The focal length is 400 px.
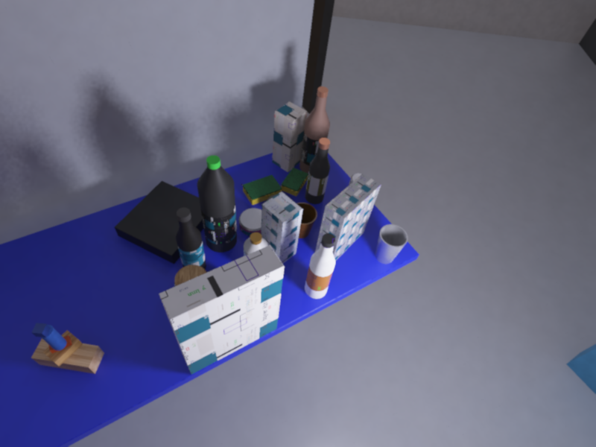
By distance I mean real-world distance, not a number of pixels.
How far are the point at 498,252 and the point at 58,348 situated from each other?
2.230m

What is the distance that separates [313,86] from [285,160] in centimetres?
164.9

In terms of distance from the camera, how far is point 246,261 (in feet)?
2.480

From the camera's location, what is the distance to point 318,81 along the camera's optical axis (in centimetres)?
274.9

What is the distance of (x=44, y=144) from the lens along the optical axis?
1.059m

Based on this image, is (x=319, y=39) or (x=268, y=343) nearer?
(x=268, y=343)

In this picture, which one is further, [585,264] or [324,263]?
[585,264]

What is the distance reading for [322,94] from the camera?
1114mm

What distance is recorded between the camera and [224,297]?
71.9 centimetres

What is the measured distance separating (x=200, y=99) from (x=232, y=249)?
475 mm

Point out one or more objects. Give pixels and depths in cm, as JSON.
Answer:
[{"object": "box", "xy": [159, 220], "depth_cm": 110.7}, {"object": "block", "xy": [41, 330], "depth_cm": 76.1}, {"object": "bottle", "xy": [189, 241], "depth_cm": 94.4}]

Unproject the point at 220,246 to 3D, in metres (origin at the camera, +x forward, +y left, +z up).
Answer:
(1.091, 0.214, -0.064)

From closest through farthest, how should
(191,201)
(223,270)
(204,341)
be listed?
(223,270)
(204,341)
(191,201)

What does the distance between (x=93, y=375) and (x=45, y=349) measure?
11.7 cm

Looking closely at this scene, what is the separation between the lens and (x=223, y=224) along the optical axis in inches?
40.01

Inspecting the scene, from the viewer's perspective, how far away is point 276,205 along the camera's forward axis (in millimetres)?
974

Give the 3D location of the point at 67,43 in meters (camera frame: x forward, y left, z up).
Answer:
(0.917, 0.532, 0.415)

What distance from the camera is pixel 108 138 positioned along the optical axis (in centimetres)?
114.6
